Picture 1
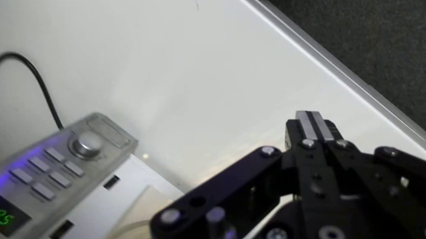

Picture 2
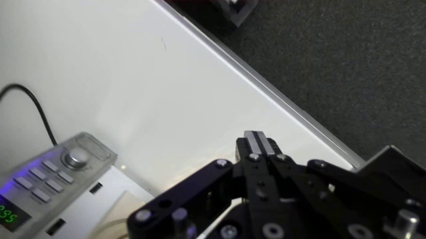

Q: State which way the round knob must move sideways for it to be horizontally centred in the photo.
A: Right
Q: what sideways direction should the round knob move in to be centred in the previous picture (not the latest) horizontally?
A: Right
